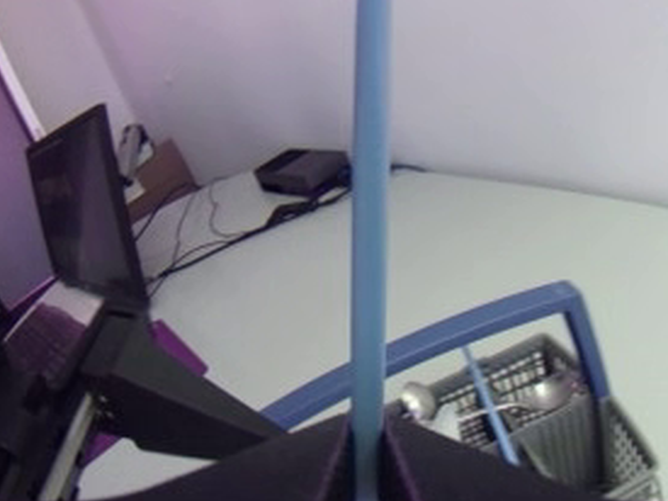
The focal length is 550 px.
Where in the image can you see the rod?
(375, 115)

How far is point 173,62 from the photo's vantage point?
1798 mm

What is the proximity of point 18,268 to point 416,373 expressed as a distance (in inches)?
166.88

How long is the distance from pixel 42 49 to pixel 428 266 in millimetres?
2457

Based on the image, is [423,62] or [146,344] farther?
[423,62]

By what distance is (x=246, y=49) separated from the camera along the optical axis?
1.344 meters

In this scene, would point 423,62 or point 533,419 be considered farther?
point 423,62

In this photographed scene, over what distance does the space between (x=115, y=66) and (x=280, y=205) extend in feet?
5.874

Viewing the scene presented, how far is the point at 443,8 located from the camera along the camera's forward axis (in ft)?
2.547

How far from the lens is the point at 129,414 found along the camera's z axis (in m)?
0.182

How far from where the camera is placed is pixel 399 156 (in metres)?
1.097

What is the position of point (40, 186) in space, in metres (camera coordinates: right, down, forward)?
(-0.777, -0.177, 1.309)

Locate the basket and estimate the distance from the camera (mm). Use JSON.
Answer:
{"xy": [574, 409], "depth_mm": 314}

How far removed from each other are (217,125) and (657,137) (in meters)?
1.472

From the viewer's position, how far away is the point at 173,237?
130.6 cm

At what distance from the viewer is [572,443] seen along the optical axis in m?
0.325

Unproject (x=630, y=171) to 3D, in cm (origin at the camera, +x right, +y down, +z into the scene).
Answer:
(40.1, -11.3, 67.2)

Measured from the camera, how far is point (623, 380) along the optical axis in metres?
0.445

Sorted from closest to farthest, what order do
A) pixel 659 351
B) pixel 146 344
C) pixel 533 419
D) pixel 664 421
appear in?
pixel 146 344, pixel 533 419, pixel 664 421, pixel 659 351
